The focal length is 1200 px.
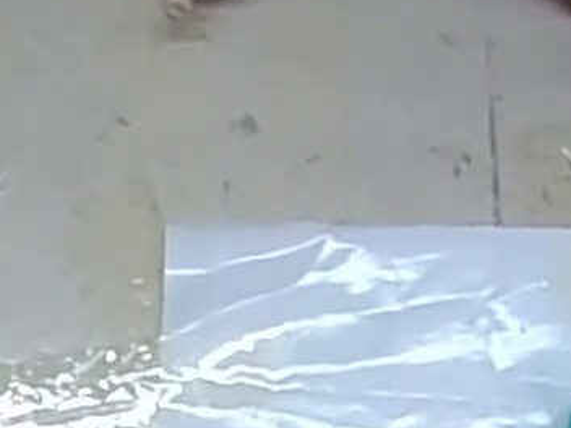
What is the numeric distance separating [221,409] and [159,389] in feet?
0.048

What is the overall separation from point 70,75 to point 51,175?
26 mm

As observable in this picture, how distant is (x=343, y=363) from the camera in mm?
277

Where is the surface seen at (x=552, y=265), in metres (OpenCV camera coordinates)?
(0.062, 0.012, 0.288)

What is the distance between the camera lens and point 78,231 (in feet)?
0.925

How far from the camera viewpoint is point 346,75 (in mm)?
298

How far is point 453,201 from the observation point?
0.954 ft

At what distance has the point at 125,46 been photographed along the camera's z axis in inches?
11.64

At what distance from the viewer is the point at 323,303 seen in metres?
0.281

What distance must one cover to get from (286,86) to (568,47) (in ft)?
0.231

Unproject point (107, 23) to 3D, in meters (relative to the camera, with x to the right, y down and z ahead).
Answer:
(-0.045, -0.048, 0.297)

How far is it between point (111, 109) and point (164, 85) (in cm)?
1.5

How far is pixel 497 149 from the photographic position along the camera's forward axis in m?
0.297

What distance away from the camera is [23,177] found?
0.933 feet

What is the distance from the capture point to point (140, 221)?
284mm

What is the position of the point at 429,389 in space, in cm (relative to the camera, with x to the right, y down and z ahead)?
(3.2, 4.0, 27.7)

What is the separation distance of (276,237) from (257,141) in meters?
0.025

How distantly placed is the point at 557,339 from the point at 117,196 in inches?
4.23
